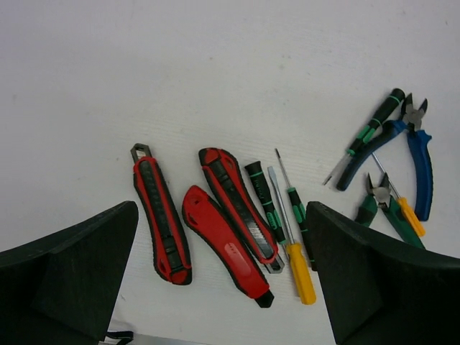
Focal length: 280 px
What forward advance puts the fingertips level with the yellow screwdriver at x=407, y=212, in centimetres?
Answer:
9.3 cm ahead.
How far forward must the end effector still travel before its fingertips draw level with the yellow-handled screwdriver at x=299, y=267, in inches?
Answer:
About 1.4 in along the axis.
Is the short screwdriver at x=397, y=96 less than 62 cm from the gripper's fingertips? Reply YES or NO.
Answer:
YES
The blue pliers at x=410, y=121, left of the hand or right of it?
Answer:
From what I can see, right.
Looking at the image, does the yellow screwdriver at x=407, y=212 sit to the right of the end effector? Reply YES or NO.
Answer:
YES
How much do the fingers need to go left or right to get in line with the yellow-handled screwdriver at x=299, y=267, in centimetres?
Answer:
Looks like 8.1 cm to the right.
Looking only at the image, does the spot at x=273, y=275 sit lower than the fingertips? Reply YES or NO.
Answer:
YES.
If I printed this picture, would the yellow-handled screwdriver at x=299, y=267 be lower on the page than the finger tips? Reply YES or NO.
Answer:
YES.
